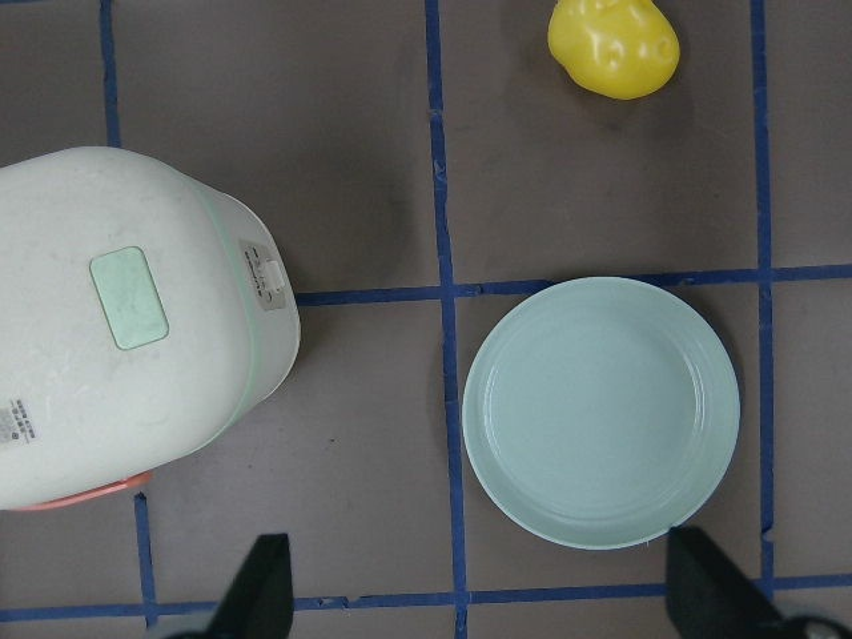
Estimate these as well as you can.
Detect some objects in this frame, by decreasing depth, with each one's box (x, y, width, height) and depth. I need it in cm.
- light blue plate: [462, 278, 278, 270], 46.8 cm
- yellow bell pepper: [548, 0, 132, 100], 40.9 cm
- white rice cooker: [0, 148, 300, 362], 28.6 cm

